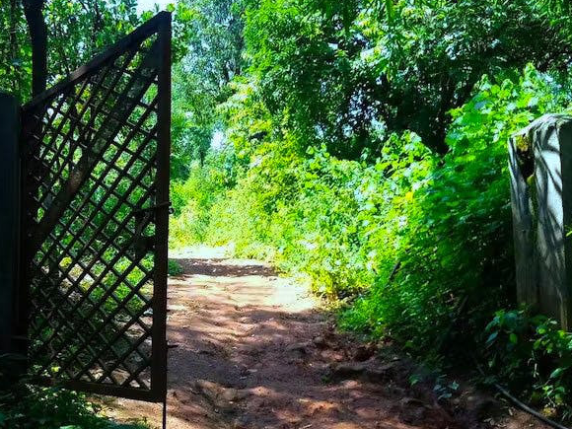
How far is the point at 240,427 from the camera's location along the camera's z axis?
168 inches

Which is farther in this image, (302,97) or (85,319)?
(302,97)

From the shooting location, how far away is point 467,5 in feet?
26.5

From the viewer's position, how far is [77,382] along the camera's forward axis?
3.58 metres

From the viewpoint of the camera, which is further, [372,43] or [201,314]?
[372,43]

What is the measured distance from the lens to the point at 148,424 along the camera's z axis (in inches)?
152

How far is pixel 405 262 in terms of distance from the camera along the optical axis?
541 cm

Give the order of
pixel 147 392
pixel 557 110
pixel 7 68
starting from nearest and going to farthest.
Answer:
pixel 147 392
pixel 557 110
pixel 7 68

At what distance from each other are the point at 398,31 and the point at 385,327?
14.5 feet

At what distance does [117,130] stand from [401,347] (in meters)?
2.93

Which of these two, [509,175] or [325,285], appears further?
[325,285]

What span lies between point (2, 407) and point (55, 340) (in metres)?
0.61

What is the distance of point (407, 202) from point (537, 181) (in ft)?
5.67

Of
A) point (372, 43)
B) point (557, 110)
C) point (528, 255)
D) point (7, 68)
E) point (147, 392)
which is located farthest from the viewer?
point (372, 43)

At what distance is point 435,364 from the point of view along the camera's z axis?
4666mm

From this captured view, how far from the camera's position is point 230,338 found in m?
6.55

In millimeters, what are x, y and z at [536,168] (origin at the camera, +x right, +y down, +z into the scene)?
(1547, -280, 4201)

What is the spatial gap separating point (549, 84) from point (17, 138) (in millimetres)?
6283

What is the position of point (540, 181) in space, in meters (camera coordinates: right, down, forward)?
(1.55, -0.19, 4.13)

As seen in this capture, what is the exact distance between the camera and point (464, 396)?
13.9ft

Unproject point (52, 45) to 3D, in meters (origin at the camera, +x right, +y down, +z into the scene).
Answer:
(-3.08, -2.22, 8.13)

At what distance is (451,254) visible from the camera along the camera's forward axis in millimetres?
4803

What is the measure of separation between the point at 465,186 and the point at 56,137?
3015 mm
